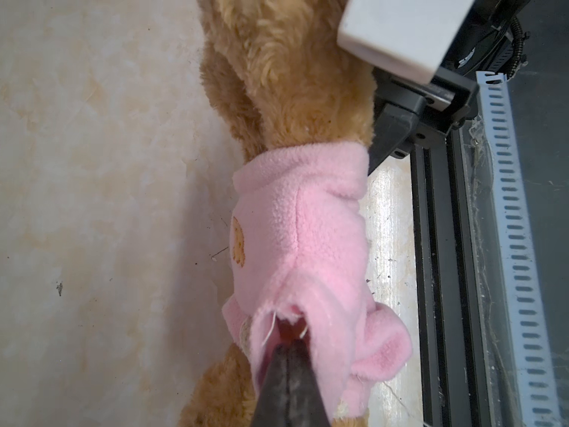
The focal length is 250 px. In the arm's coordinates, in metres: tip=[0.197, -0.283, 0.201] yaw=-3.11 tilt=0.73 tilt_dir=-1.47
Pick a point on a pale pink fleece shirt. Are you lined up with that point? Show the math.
Pale pink fleece shirt: at (299, 244)
Spot straight below the gripper: (295, 311)
Error right in the image ≈ 0.007 m
Error up in the image ≈ 0.039 m
Image right, in the arm's axes = (cos(yaw), sin(yaw)) = (cos(-3.11), sin(-3.11)) = (-1.000, -0.032)
Image up, in the arm's axes = (-sin(yaw), cos(yaw)) = (0.032, -1.000)
Move = error right * image right + error up * image up = 0.007 * (-1.000, -0.032) + 0.039 * (0.032, -1.000) = (-0.006, -0.039) m
New position = tip + move = (0.197, -0.283) + (-0.006, -0.039) = (0.191, -0.322) m
Length of the move = sqrt((-0.006)^2 + (-0.039)^2) = 0.039 m
Lined up (within 0.02 m)? 0.039 >= 0.02, so no
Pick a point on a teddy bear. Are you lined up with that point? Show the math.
Teddy bear: at (289, 89)
Spot straight below the gripper: (295, 311)
Error right in the image ≈ 0.004 m
Error up in the image ≈ 0.092 m
Image right, in the arm's axes = (cos(yaw), sin(yaw)) = (cos(-3.11), sin(-3.11)) = (-1.000, -0.032)
Image up, in the arm's axes = (-sin(yaw), cos(yaw)) = (0.032, -1.000)
Move = error right * image right + error up * image up = 0.004 * (-1.000, -0.032) + 0.092 * (0.032, -1.000) = (-0.001, -0.092) m
New position = tip + move = (0.197, -0.283) + (-0.001, -0.092) = (0.196, -0.375) m
Length of the move = sqrt((-0.001)^2 + (-0.092)^2) = 0.092 m
Lined up (within 0.02 m)? 0.092 >= 0.02, so no
